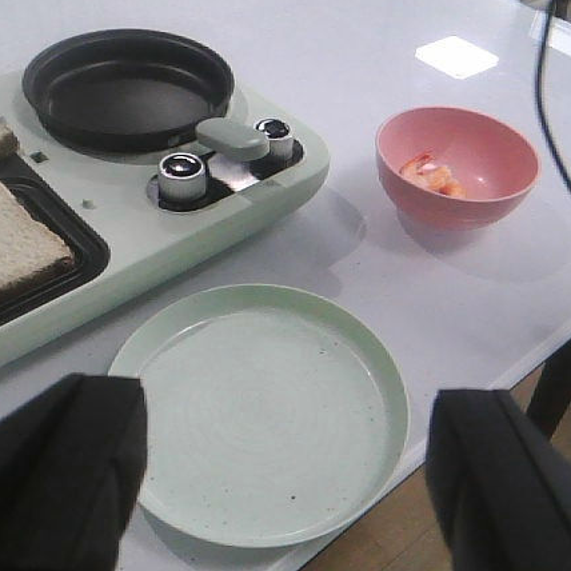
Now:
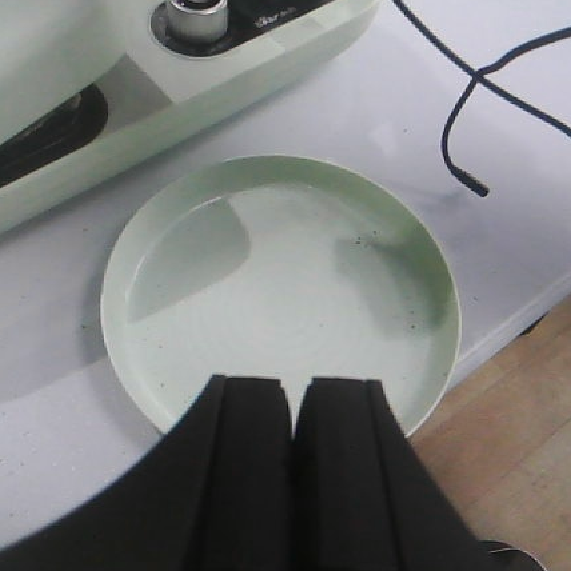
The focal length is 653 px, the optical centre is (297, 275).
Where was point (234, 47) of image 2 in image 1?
[211, 203]
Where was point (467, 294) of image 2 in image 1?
[418, 392]
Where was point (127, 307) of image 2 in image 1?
hidden
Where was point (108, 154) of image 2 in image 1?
[110, 287]
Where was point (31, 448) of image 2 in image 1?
hidden
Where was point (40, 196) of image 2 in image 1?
[53, 323]
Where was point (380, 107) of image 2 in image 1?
[338, 247]
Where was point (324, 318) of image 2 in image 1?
[294, 416]
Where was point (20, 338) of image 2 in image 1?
hidden
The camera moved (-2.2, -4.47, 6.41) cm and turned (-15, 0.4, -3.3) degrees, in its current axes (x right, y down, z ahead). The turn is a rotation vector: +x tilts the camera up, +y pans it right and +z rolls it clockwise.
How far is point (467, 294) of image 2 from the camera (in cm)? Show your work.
Match in image 1: (418, 392)
Lens distortion: small
With the camera's turn undone = (418, 392) rotated by (15, -0.4, 3.3) degrees = (410, 226)
Disparity in y = 226 - 294 = -68 px
Pixels from centre = 226 - 275 = -49 px
Depth = (focal length · move down - pixels from centre · move ahead) / disparity = (653 · (-4.47) - (-49) · 6.41) / (-68) = (-2918.91 - (-314.09)) / (-68) = -2604.82 / (-68) = 38.3 cm
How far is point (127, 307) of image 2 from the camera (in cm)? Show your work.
Match in image 1: hidden, so can't triangulate
Depth by eye ≈ 33.9 cm
